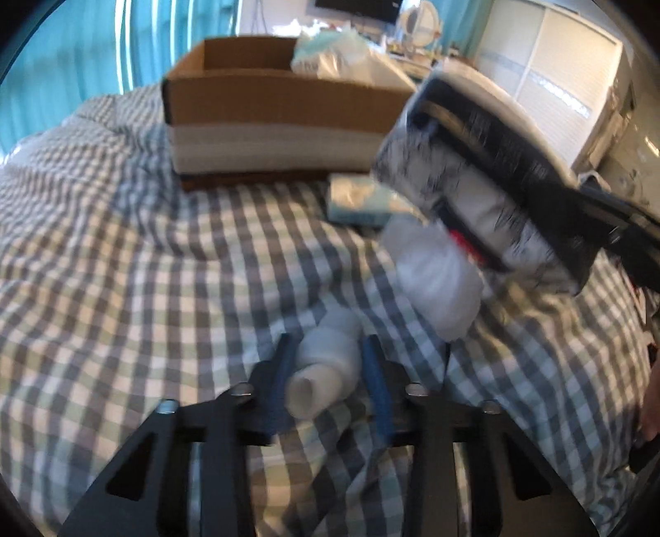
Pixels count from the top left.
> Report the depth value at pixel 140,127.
0.230 m
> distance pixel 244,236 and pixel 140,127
0.273 m
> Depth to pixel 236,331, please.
0.138 m
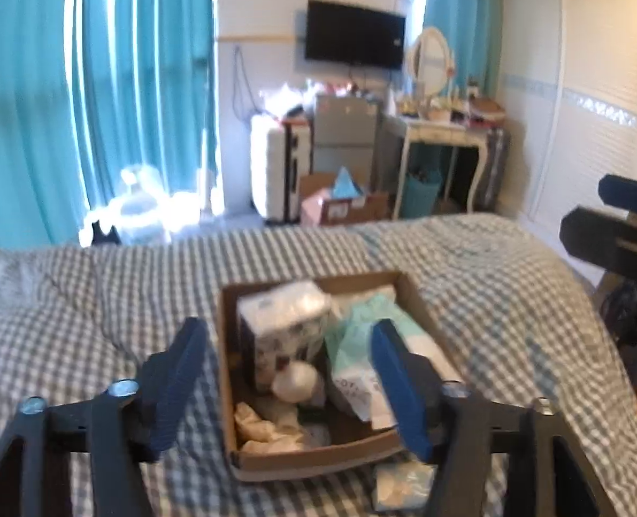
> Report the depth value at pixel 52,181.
1.255 m
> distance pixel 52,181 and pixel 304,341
1.709 m
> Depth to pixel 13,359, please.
0.245 m
